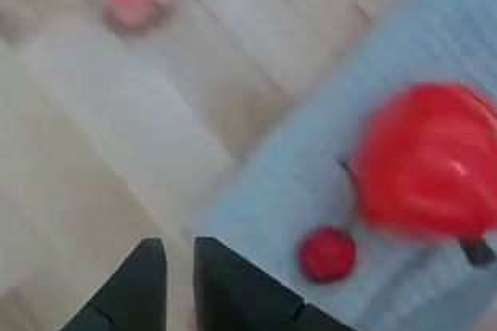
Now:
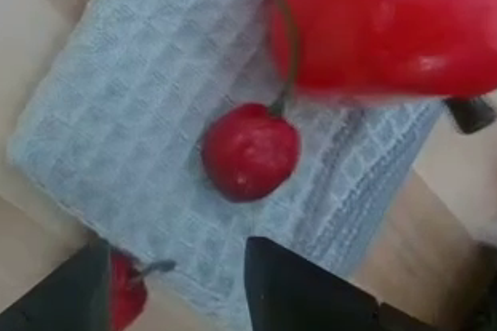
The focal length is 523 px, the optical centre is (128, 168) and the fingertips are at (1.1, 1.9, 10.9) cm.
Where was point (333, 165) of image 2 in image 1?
[396, 279]
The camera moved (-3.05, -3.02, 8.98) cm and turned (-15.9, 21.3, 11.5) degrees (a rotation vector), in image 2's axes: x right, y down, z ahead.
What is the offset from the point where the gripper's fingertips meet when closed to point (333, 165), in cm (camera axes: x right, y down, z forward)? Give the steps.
Same point in image 1: (396, 279)
Lens distortion: small
Without the rotation = (396, 279) rotated by (15.9, -21.3, -11.5) degrees = (181, 97)
Disparity in x = 181 - 333 = -152 px
Pixels from centre = 181 - 128 = 53 px
Depth = (focal length * move right - pixels from centre * move ahead) / disparity = (523 * (-3.05) - 53 * 8.98) / (-152) = (-1595.15 - 475.94) / (-152) = -2071.09 / (-152) = 13.6 cm
Right of the camera = (x - centre x) * depth / focal length = (333 - 128) * 13.6 / 523 = 5.3 cm
Down from the camera = (y - centre y) * depth / focal length = (165 - 168) * 13.6 / 523 = -0.1 cm
Offset = (right, down, depth) - fingertips = (5.3, -0.1, 13.6) - (1.1, 1.9, 10.9) = (4.2, -2.0, 2.7) cm
Between the fingers? no
